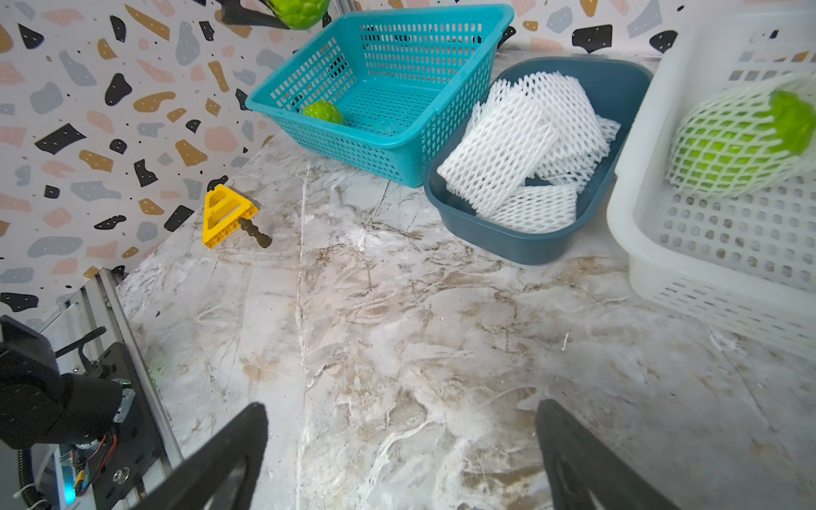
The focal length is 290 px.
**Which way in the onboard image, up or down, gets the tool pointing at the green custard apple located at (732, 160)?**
up

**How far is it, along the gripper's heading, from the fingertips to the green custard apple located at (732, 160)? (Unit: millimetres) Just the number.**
170

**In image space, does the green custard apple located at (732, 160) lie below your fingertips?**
no

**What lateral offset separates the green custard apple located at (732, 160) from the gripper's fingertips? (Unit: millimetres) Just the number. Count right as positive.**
+257

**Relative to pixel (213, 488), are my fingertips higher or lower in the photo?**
higher

